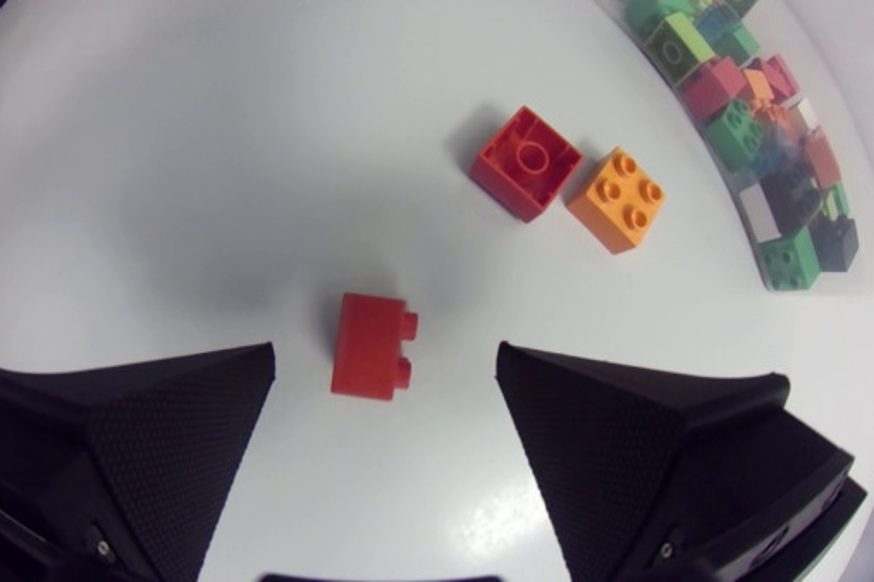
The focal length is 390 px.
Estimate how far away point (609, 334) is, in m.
0.146
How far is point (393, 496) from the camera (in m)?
0.134
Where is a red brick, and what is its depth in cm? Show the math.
Position in the image: (370, 345)
Opposite edges: (367, 398), (380, 296)
Apparent size = √((380 − 367)² + (398 − 296)²) = 103 px
Physical size ≈ 3.2 cm
Distance from the camera = focal length × physical size ÷ apparent size = 390 × 3.2 ÷ 103 = 12.1 cm
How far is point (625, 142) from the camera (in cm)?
16.2
